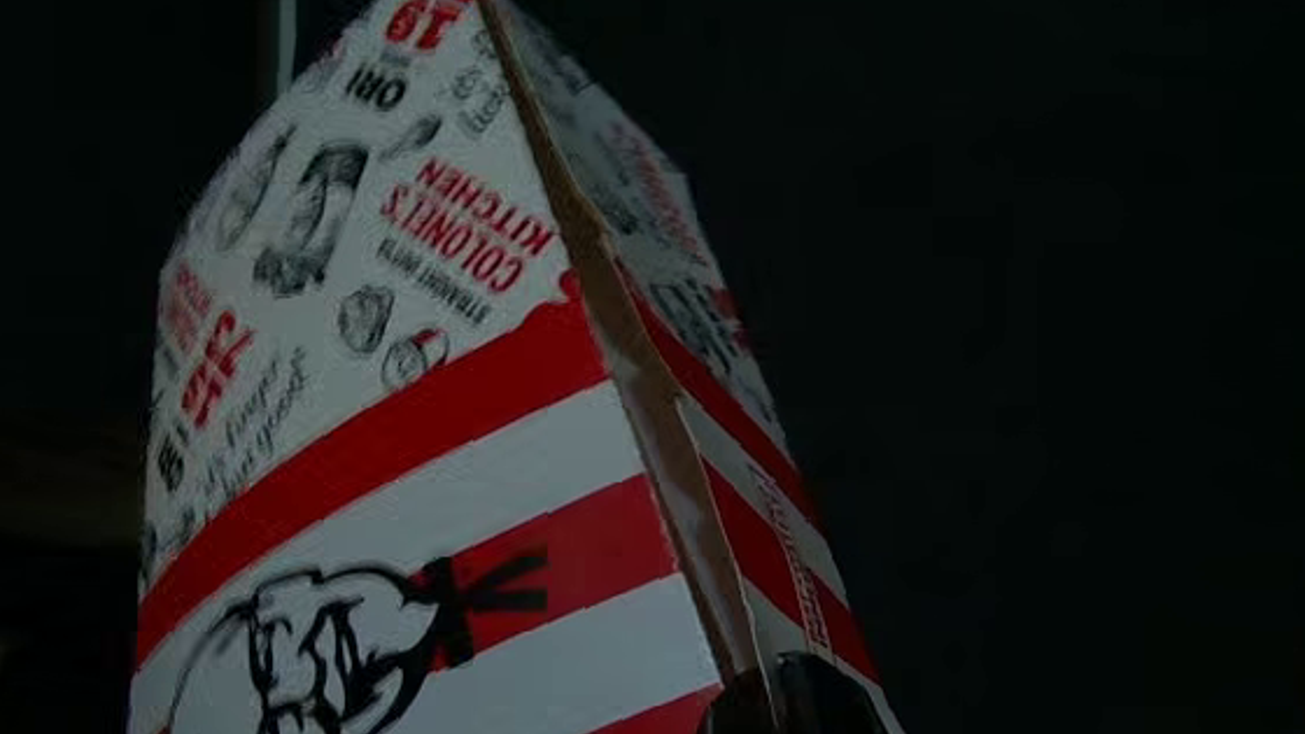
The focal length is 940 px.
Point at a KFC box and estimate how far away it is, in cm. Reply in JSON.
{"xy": [481, 518], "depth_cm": 12.8}
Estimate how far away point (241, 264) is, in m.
0.178
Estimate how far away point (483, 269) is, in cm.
14.4
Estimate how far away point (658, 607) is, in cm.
11.3
